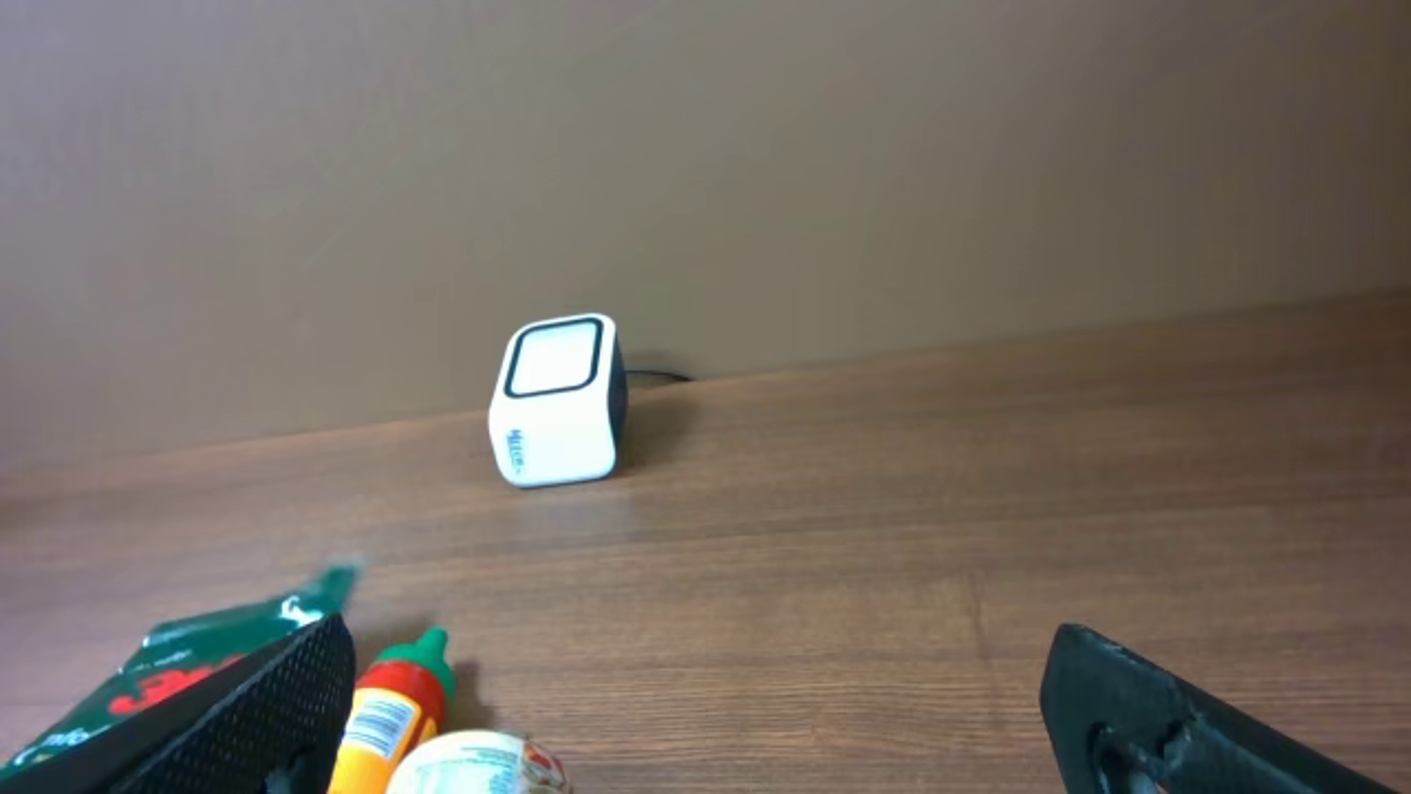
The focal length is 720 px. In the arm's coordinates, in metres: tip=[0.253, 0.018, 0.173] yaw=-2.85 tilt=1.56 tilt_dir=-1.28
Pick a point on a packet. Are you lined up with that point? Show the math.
Packet: at (192, 642)
Spot straight below the gripper: below the image
Offset right in the image ~ -0.294 m
Offset up in the image ~ 0.204 m
Image right, in the arm's axes = (cos(yaw), sin(yaw)) = (cos(-2.85), sin(-2.85)) = (-0.958, -0.287)
Image up, in the arm's axes = (-sin(yaw), cos(yaw)) = (0.287, -0.958)
Move = offset right * image right + offset up * image up = -0.294 * (-0.958, -0.287) + 0.204 * (0.287, -0.958) = (0.340, -0.111) m
Target = tip + move = (0.253, 0.018) + (0.340, -0.111) = (0.593, -0.093) m
Length of the move = sqrt(0.340**2 + (-0.111)**2) = 0.358 m
Lined up (within 0.02 m)? 0.358 >= 0.02, so no
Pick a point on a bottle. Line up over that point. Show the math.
Bottle: at (404, 693)
Spot straight below the gripper: below the image
Offset right in the image ~ -0.155 m
Offset up in the image ~ 0.149 m
Image right, in the arm's axes = (cos(yaw), sin(yaw)) = (cos(-2.85), sin(-2.85)) = (-0.958, -0.287)
Image up, in the arm's axes = (-sin(yaw), cos(yaw)) = (0.287, -0.958)
Move = offset right * image right + offset up * image up = -0.155 * (-0.958, -0.287) + 0.149 * (0.287, -0.958) = (0.191, -0.098) m
Target = tip + move = (0.253, 0.018) + (0.191, -0.098) = (0.444, -0.080) m
Length of the move = sqrt(0.191**2 + (-0.098)**2) = 0.215 m
Already lined up (within 0.02 m)? 0.215 >= 0.02, so no
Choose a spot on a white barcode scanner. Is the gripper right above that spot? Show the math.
White barcode scanner: at (561, 389)
Spot straight below the gripper: below the image
Offset right in the image ~ -0.124 m
Offset up in the image ~ 0.396 m
Image right, in the arm's axes = (cos(yaw), sin(yaw)) = (cos(-2.85), sin(-2.85)) = (-0.958, -0.287)
Image up, in the arm's axes = (-sin(yaw), cos(yaw)) = (0.287, -0.958)
Move = offset right * image right + offset up * image up = -0.124 * (-0.958, -0.287) + 0.396 * (0.287, -0.958) = (0.232, -0.344) m
Target = tip + move = (0.253, 0.018) + (0.232, -0.344) = (0.485, -0.326) m
Length of the move = sqrt(0.232**2 + (-0.344)**2) = 0.415 m
Lined up (within 0.02 m)? 0.415 >= 0.02, so no
